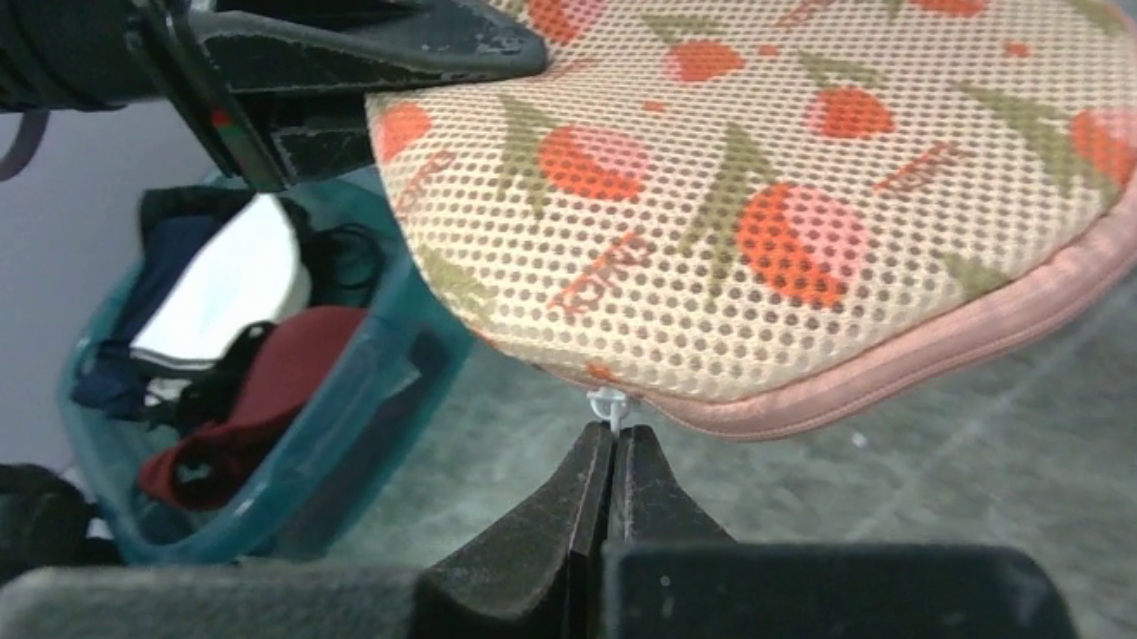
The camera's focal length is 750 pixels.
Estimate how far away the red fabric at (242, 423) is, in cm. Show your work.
Real span ≈ 14.3 cm
Endpoints: (166, 503), (354, 308)
Span in pixels = sqrt((354 - 166)^2 + (503 - 308)^2) = 271 px
Depth = focal length * real span / span in pixels = 750 * 14.3 / 271 = 39.6 cm
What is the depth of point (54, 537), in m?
0.395
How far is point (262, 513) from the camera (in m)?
0.360
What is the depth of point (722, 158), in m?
0.154
